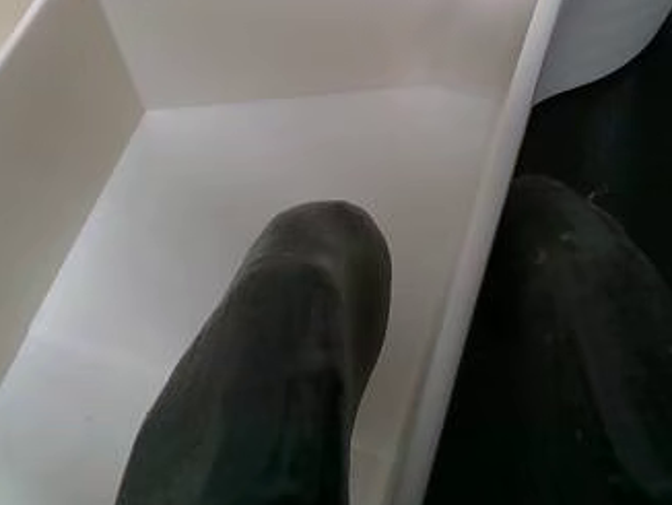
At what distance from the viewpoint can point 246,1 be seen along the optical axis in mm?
110

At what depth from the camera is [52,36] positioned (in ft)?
0.371

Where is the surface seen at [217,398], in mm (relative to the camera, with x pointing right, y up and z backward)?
(-9, -11, -63)

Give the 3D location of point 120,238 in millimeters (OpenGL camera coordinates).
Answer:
(-33, 2, -129)

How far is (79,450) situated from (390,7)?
0.239 feet

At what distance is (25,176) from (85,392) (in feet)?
0.102

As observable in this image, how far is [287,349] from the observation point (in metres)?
0.065

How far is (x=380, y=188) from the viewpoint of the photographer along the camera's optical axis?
4.97 inches

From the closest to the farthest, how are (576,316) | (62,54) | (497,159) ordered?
(576,316) → (497,159) → (62,54)

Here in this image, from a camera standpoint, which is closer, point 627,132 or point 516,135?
point 516,135

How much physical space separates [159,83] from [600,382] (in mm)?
89

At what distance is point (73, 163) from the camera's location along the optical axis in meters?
0.123

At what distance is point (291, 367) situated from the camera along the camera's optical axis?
0.064 metres

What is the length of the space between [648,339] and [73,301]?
8.6 centimetres

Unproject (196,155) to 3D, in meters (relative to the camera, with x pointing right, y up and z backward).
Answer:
(-0.022, 0.016, -0.134)

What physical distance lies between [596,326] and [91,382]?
0.252 feet

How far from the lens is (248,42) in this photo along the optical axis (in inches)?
4.64

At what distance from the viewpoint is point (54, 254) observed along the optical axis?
0.123 meters

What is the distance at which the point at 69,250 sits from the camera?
0.415ft

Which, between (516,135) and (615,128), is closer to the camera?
(516,135)

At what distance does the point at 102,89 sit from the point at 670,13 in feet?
0.296

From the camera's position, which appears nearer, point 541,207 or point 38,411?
point 541,207

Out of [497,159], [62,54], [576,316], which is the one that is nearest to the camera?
[576,316]
